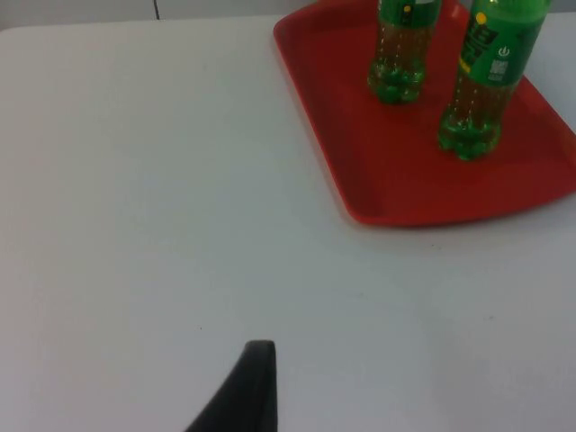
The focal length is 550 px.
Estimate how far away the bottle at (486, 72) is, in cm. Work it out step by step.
Real size: about 5.3 cm
Edges: (459, 62), (516, 83)
Size in pixels = sqrt((516 - 459)^2 + (83 - 62)^2) = 61 px
Distance from the camera = focal length * real size / size in pixels = 550 * 5.3 / 61 = 47.8 cm
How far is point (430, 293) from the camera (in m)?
0.46
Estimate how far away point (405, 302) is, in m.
0.45
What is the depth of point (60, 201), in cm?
52.1
